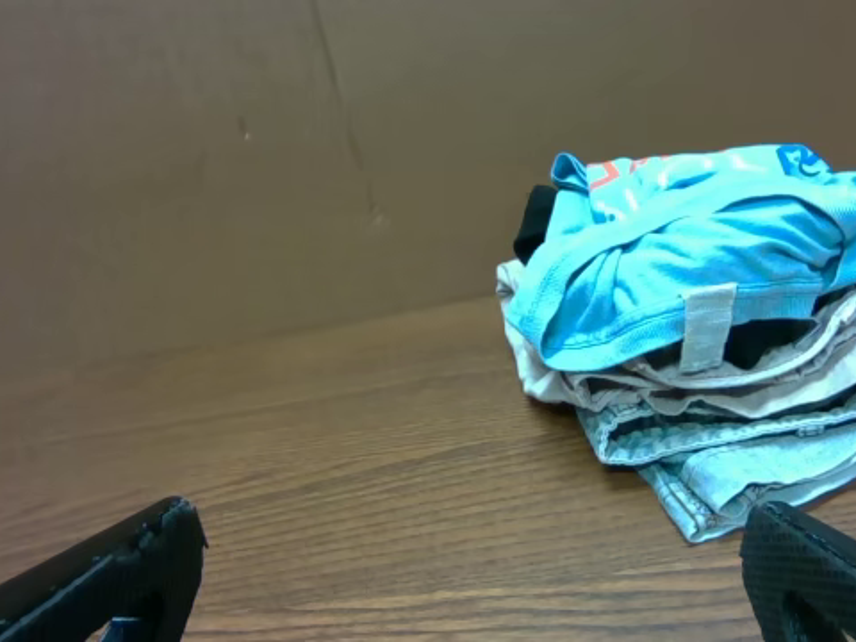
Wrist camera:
Query: How far is the garment @ x=699, y=243 beyond where the jaws currently end, along the gripper axis? (in centimeters) Number only.
Result: 22.1
Query: Measure the sideways offset of the garment @ x=699, y=243 from the jaws. (in centimeters)
Result: right by 11.8
